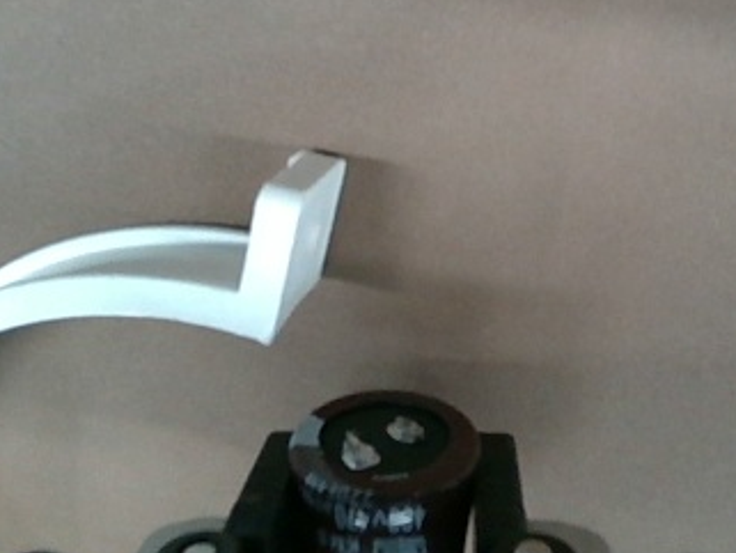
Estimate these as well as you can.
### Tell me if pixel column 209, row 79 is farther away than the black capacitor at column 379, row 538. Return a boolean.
True

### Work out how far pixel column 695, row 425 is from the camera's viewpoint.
Approximately 0.165 m.

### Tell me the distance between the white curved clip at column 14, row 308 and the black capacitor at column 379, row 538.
approx 0.072 m

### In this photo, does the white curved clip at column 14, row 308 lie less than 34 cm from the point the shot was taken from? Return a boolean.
True

